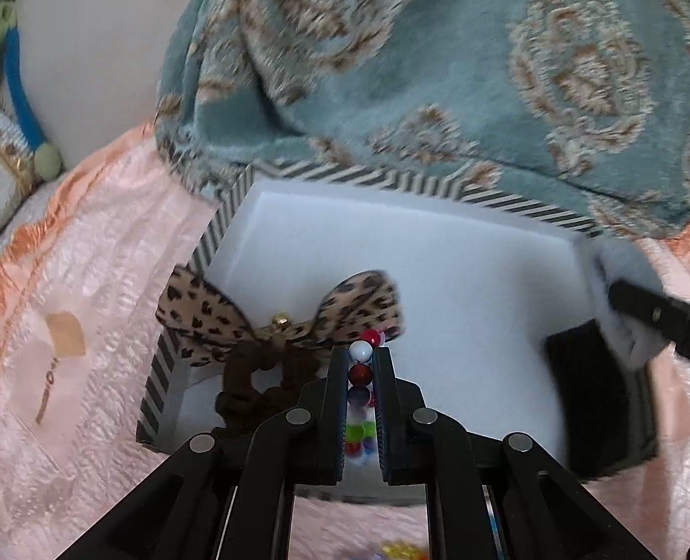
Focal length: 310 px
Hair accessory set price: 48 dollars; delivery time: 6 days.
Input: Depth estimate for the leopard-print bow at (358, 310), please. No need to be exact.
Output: 166 mm.
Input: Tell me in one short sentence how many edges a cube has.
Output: A cube has twelve edges.
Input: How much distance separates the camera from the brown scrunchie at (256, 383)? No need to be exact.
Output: It's about 157 mm away.
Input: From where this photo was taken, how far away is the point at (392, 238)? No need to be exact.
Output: It's roughly 243 mm from the lens.
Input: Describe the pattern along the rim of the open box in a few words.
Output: Dark and light stripes
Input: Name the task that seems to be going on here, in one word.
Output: Tidying
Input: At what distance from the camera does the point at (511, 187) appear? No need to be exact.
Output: Approximately 273 mm.
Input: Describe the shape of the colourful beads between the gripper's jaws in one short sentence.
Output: The beads are round.
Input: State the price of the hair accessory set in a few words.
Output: 48 dollars
